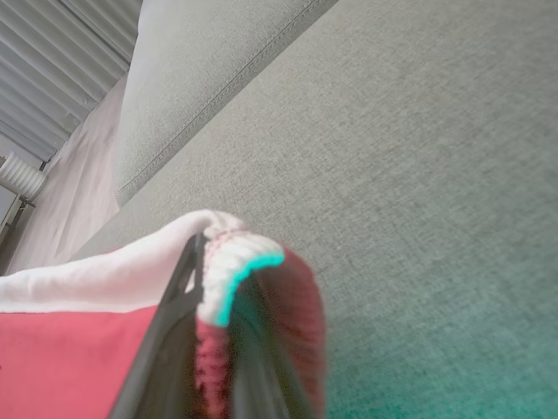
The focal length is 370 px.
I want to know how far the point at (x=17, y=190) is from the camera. The distance from the camera to the point at (x=17, y=190) comes out to 263.3cm.
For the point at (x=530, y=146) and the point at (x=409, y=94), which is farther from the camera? Comparing how far the point at (x=530, y=146) and the point at (x=409, y=94) are from the camera, the farther is the point at (x=409, y=94).
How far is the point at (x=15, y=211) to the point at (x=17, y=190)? distance from the point at (x=15, y=211) to the point at (x=17, y=190) is roughly 23.6cm
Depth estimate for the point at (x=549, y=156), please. The camera is separated from the point at (x=549, y=156) by 11.7cm.
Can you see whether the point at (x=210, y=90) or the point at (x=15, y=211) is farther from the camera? Given the point at (x=210, y=90) and the point at (x=15, y=211), the farther one from the lens is the point at (x=15, y=211).
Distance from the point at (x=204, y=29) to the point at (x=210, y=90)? The actual distance between the point at (x=210, y=90) and the point at (x=204, y=29) is close to 13.9cm.
